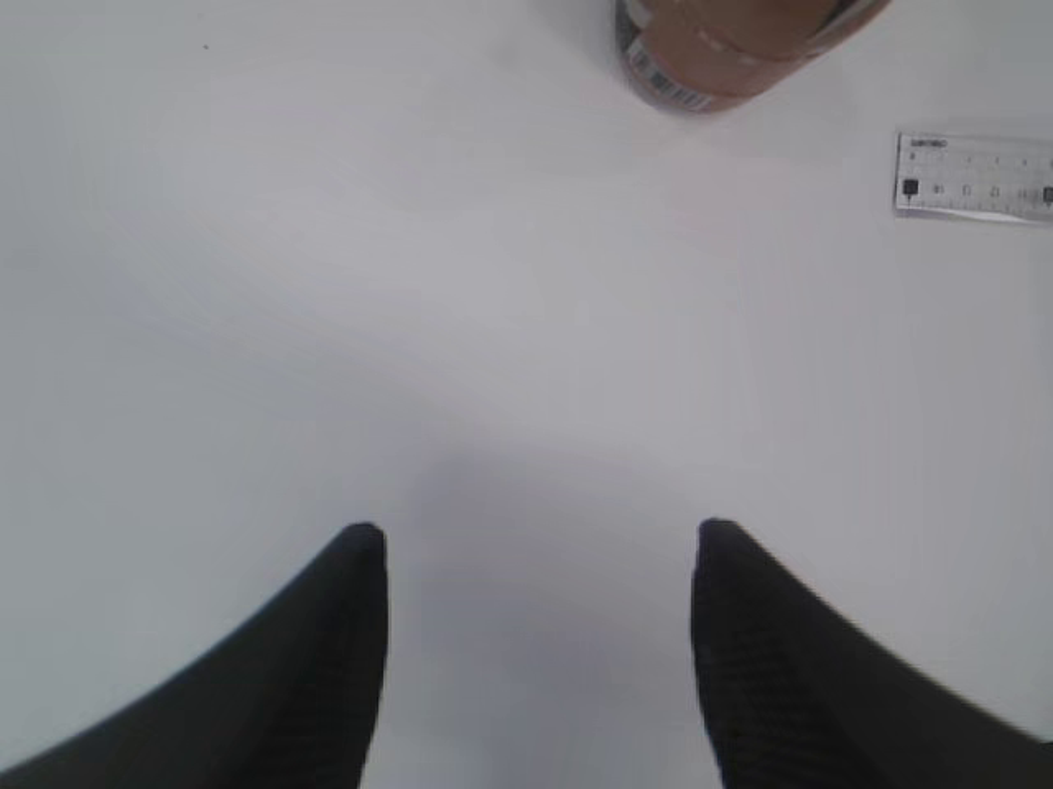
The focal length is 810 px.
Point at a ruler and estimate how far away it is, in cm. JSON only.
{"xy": [992, 179], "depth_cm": 27.7}
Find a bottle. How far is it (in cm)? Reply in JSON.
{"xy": [700, 56], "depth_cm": 21.1}
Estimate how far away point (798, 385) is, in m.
0.272
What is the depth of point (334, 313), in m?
0.246
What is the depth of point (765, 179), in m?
0.265
